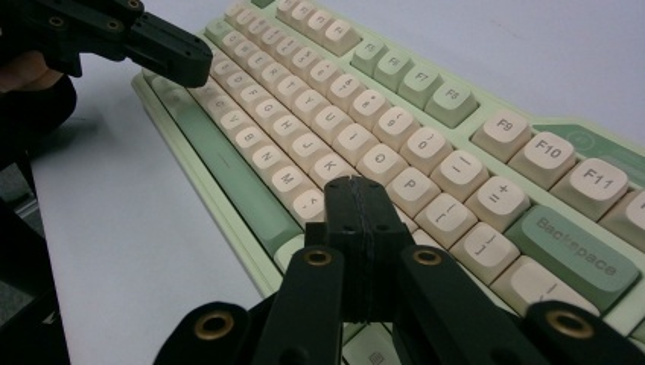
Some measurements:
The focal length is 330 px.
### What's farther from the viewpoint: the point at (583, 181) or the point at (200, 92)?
The point at (200, 92).

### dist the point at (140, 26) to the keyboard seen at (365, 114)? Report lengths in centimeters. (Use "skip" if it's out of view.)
About 12.4 cm.

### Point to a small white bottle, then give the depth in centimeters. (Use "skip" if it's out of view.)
skip

